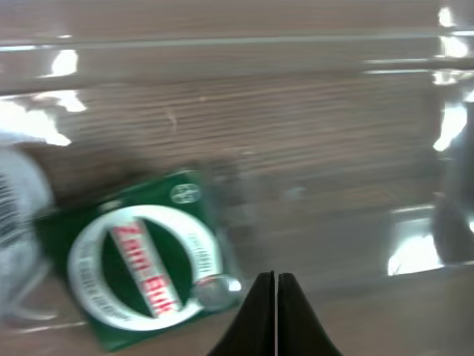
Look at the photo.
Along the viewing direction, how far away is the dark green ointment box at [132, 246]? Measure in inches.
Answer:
5.0 inches
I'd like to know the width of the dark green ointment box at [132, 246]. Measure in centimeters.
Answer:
5.8 centimeters
